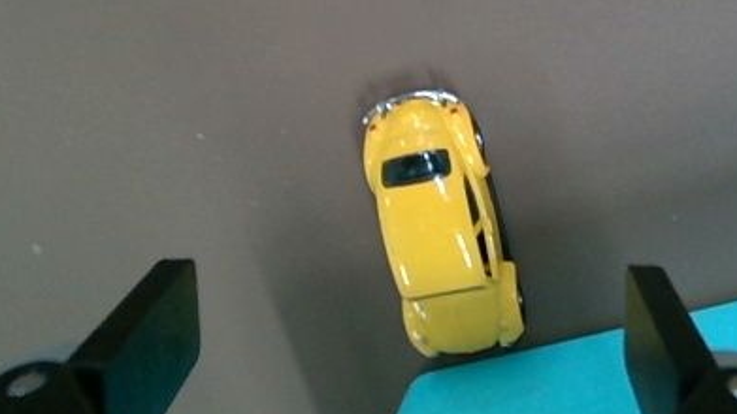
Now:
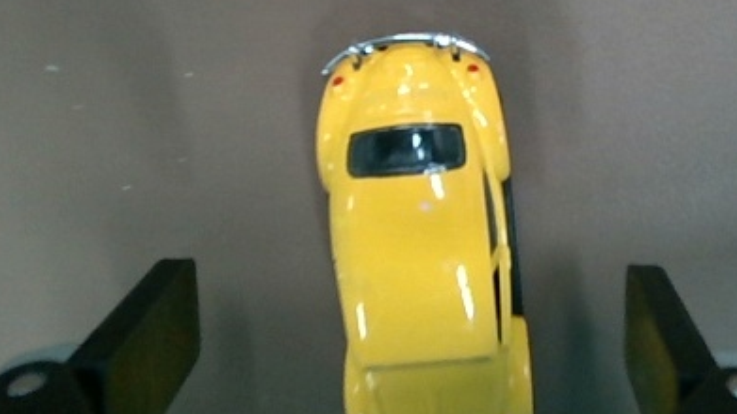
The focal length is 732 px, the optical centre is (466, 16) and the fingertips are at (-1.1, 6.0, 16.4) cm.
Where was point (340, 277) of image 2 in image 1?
[387, 248]
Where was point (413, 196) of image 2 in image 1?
[423, 196]
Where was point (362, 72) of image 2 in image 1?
[387, 120]
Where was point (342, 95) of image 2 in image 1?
[375, 136]
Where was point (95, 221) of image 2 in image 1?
[239, 226]
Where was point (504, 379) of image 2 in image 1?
[497, 299]
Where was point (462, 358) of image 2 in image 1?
[467, 288]
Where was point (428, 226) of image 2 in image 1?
[434, 212]
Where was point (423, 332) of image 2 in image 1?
[442, 276]
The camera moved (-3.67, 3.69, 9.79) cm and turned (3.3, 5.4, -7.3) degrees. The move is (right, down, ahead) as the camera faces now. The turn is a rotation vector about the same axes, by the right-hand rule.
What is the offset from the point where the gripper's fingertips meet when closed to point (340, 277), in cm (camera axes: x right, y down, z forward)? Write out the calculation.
Same point in image 1: (387, 248)
Lens distortion: small
Without the rotation = (387, 248) rotated by (-3.3, -5.4, 7.3) degrees = (281, 283)
Parallax in x = 281 - 340 = -59 px
Pixels from centre = 281 - 466 = -185 px
Depth = (focal length · move right - pixels from centre · move ahead) / parallax = (732 · (-3.67) - (-185) · 9.79) / (-59) = (-2686.44 - (-1811.15)) / (-59) = -875.29 / (-59) = 14.8 cm
Right of the camera = (x - centre x) · depth / focal length = (340 - 466) · 14.8 / 732 = -2.5 cm
Down from the camera = (y - centre y) · depth / focal length = (277 - 16) · 14.8 / 732 = 5.3 cm
Offset = (right, down, depth) - fingertips = (-2.5, 5.3, 14.8) - (-1.1, 6.0, 16.4) = (-1.4, -0.7, -1.6) cm
Is that point where the fingertips would close? yes
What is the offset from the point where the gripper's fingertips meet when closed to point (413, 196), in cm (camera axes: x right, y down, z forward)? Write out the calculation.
Same point in image 1: (423, 196)
Lens distortion: small
Without the rotation = (423, 196) rotated by (-3.3, -5.4, 7.3) degrees = (326, 232)
Parallax in x = 326 - 413 = -87 px
Pixels from centre = 326 - 466 = -140 px
Depth = (focal length · move right - pixels from centre · move ahead) / parallax = (732 · (-3.67) - (-140) · 9.79) / (-87) = (-2686.44 - (-1370.6)) / (-87) = -1315.84 / (-87) = 15.1 cm
Right of the camera = (x - centre x) · depth / focal length = (413 - 466) · 15.1 / 732 = -1.1 cm
Down from the camera = (y - centre y) · depth / focal length = (196 - 16) · 15.1 / 732 = 3.7 cm
Offset = (right, down, depth) - fingertips = (-1.1, 3.7, 15.1) - (-1.1, 6.0, 16.4) = (0.0, -2.3, -1.3) cm
Is that point where the fingertips would close? no
